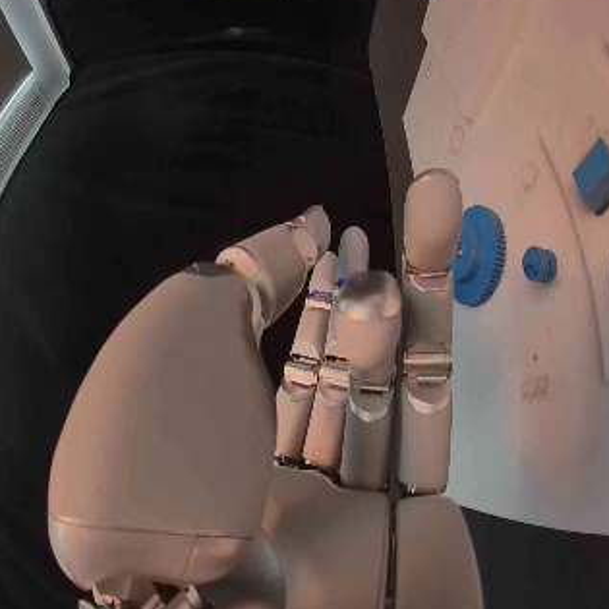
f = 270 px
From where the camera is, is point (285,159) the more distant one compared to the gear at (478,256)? Yes.
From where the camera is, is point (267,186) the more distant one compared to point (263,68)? No.
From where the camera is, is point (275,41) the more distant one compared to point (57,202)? Yes.
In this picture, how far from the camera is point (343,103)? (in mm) 889
